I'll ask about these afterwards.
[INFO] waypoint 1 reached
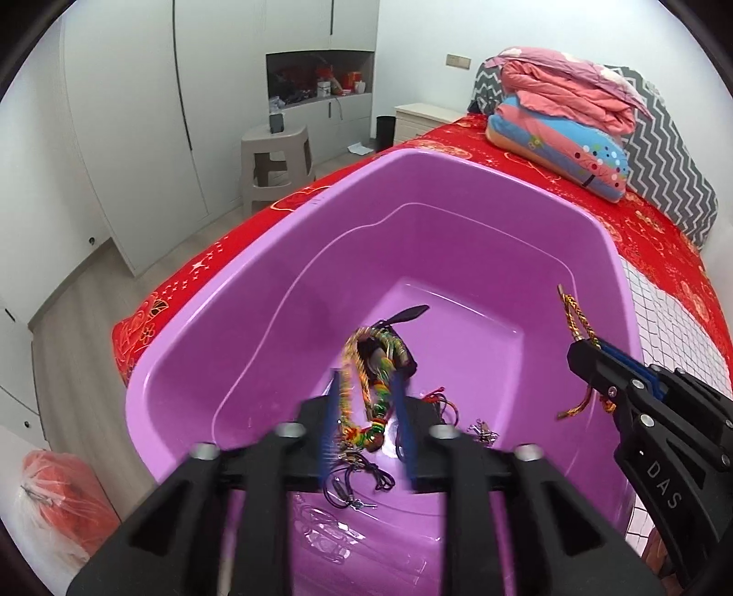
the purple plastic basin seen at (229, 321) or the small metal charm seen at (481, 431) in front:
the purple plastic basin
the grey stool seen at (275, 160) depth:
50 inches
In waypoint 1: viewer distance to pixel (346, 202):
9 inches
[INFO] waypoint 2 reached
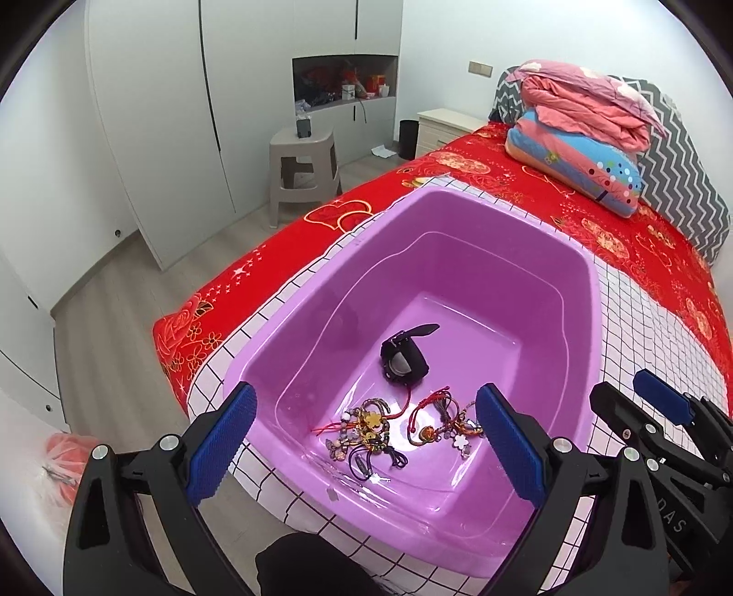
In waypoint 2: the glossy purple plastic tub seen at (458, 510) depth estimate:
9 inches
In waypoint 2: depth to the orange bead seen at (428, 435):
12 inches
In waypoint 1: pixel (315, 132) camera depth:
63 inches
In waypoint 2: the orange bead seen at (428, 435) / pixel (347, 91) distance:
85 inches
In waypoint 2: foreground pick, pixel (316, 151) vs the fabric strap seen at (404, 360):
the fabric strap seen at (404, 360)
